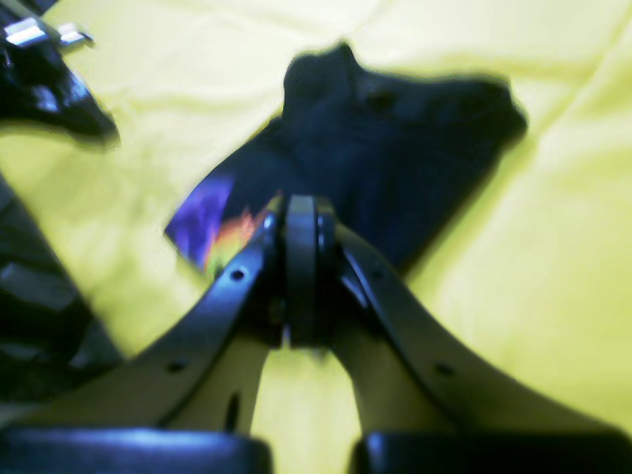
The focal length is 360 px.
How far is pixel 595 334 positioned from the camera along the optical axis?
0.21m

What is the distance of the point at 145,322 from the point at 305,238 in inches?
9.62

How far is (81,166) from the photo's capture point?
1.263 feet

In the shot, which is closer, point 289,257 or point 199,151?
point 289,257

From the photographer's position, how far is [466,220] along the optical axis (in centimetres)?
25.6

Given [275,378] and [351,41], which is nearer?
[275,378]

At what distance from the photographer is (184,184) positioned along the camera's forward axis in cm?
33.5

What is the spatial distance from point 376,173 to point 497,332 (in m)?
0.14

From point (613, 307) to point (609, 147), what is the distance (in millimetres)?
113

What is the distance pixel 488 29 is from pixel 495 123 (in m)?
0.10

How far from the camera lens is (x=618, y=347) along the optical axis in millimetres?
204

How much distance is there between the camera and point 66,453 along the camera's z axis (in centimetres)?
3.5

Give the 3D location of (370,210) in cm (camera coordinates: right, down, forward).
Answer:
(4.1, -2.0, 27.2)

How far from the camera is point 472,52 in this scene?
0.31 meters

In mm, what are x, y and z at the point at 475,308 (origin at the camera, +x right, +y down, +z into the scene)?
(101, 45, 231)

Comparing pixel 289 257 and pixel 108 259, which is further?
pixel 108 259

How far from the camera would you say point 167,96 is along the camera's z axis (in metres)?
0.39

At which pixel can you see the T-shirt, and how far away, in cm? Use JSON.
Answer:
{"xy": [390, 158], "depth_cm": 28.5}
